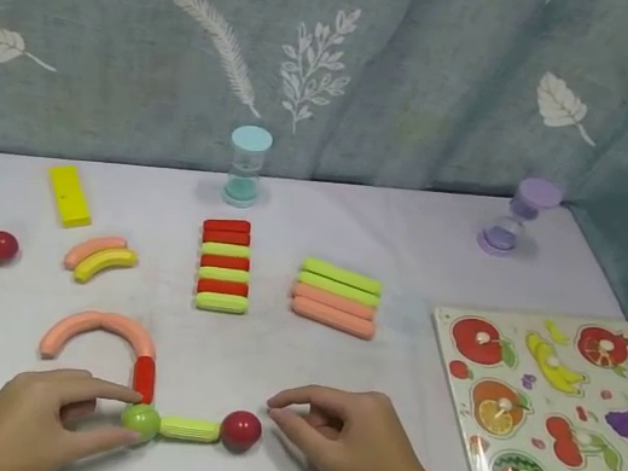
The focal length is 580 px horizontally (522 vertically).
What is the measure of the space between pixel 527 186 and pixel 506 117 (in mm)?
119

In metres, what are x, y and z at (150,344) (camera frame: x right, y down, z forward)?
(-0.147, 0.110, 0.509)

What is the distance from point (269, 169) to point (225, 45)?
0.573 ft

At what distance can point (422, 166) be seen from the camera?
0.763 meters

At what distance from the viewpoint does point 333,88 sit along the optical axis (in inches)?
25.34

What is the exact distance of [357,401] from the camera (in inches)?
18.37

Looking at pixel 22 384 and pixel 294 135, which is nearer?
pixel 22 384

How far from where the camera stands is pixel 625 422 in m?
0.599

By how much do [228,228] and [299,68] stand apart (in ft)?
0.652

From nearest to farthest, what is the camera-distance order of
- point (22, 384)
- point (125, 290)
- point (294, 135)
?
point (22, 384)
point (125, 290)
point (294, 135)

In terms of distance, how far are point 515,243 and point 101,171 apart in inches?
19.48

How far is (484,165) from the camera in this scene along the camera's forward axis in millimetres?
792

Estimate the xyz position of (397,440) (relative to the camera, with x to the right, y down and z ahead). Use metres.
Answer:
(0.065, 0.181, 0.470)

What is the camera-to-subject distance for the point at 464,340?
0.618m

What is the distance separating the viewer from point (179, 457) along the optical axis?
46.7 cm

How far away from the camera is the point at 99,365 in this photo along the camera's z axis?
1.627 feet

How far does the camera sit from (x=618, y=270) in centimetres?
72.9

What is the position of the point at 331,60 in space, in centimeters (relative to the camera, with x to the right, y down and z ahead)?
(1.5, -19.6, 61.8)

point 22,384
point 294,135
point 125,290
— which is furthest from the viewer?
point 294,135

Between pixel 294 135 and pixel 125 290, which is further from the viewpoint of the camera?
pixel 294 135

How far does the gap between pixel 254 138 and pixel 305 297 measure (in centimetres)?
19.1

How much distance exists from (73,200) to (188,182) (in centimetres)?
13.9
